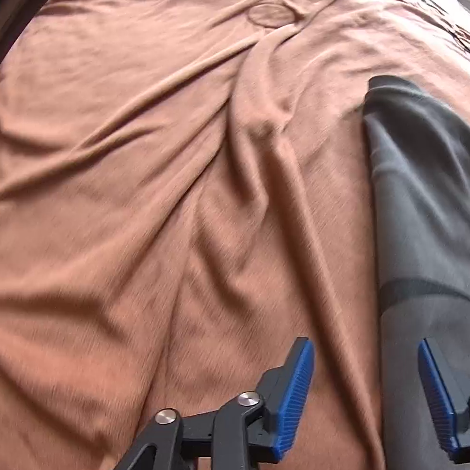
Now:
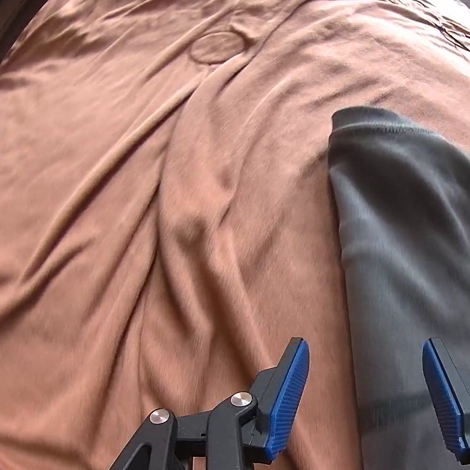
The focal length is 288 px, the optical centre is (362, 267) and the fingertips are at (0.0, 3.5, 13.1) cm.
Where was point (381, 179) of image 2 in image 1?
[405, 126]
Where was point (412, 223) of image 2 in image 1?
[426, 161]
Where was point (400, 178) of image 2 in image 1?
[419, 128]
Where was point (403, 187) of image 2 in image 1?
[421, 135]
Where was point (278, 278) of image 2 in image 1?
[322, 180]
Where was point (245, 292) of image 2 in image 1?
[300, 178]
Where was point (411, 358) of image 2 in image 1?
[425, 252]
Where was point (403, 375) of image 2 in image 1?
[420, 264]
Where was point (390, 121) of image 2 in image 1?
[414, 90]
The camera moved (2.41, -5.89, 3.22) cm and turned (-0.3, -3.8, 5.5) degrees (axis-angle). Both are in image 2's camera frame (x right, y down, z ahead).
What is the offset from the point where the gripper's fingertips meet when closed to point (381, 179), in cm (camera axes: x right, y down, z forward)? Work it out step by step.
Match in image 1: (405, 126)
Lens distortion: too large to triangulate
Estimated depth ≈ 16.4 cm
Right of the camera ≈ 1.1 cm
Down from the camera ≈ -5.2 cm
From the fingertips = (right, down, depth) - fingertips = (1.1, -5.2, 16.4) - (0.0, 3.5, 13.1) = (1.1, -8.7, 3.3) cm
If I closed now, would that point be between the fingertips? no
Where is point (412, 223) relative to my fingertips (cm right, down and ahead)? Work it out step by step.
Match in image 1: (426, 161)
Lens distortion: too large to triangulate
Estimated depth ≈ 16.5 cm
Right of the camera = (x - centre x) * depth / focal length = (412 - 362) * 16.5 / 288 = 2.9 cm
Down from the camera = (y - centre y) * depth / focal length = (223 - 267) * 16.5 / 288 = -2.5 cm
From the fingertips = (right, down, depth) - fingertips = (2.9, -2.5, 16.5) - (0.0, 3.5, 13.1) = (2.9, -6.0, 3.4) cm
If I closed now, would that point be between the fingertips? no
